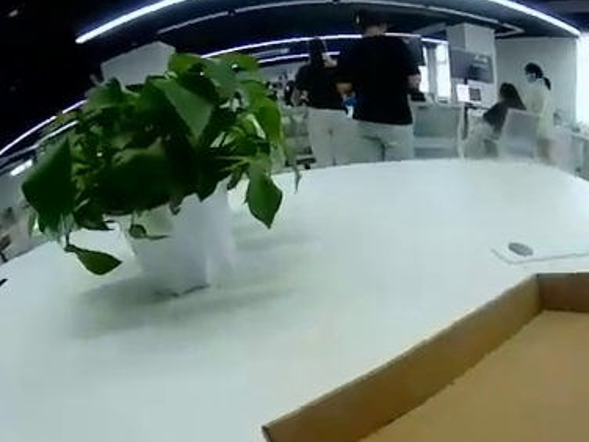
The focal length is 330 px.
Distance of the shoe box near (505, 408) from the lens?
Around 5.9 inches

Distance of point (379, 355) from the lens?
Around 10.5 inches

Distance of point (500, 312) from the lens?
Around 9.3 inches

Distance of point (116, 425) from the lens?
Around 8.8 inches

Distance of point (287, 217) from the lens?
Around 24.2 inches

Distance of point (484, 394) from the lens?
Around 6.9 inches

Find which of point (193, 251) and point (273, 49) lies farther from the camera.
Point (273, 49)

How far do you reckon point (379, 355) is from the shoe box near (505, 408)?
Around 5.1 inches

